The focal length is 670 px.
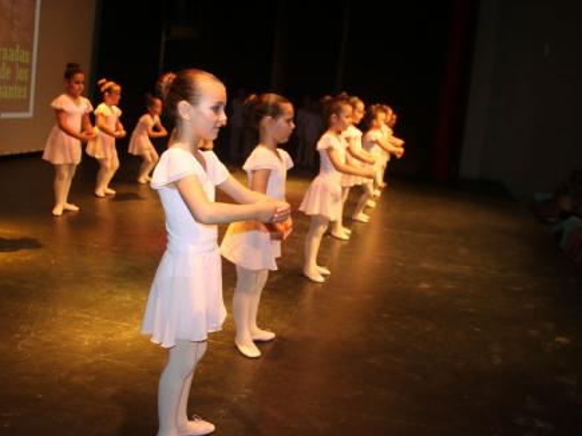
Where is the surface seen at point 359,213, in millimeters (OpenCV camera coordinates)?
(743, -52, 7338)

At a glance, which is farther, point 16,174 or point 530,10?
point 530,10

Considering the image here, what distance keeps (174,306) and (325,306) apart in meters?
2.16

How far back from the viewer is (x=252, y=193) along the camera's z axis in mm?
2282

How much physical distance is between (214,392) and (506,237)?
5079 millimetres

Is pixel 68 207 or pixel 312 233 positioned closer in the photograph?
pixel 312 233

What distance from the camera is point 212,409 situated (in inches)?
108

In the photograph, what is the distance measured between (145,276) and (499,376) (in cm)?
234

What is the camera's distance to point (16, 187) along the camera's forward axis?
287 inches

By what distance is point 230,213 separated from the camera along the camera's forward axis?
203 cm

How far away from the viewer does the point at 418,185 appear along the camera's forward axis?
11554 millimetres

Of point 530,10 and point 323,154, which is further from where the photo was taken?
point 530,10

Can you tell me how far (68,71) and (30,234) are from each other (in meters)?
1.46

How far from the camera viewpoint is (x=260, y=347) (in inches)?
136

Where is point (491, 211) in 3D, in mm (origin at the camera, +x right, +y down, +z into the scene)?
(2689, -81, 9032)

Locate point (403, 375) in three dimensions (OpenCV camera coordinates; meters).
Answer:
(0.54, 0.76, 3.27)

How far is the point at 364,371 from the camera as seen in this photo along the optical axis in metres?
3.27

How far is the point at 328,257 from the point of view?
5524 mm

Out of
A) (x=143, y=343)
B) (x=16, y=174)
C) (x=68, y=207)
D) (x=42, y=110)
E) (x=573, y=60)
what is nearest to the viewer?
(x=143, y=343)

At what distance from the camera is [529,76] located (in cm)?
1256

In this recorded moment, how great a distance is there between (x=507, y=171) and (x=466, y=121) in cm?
134

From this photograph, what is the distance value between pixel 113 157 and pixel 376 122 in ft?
9.16

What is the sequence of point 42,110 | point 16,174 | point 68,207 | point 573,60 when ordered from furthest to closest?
point 573,60, point 42,110, point 16,174, point 68,207
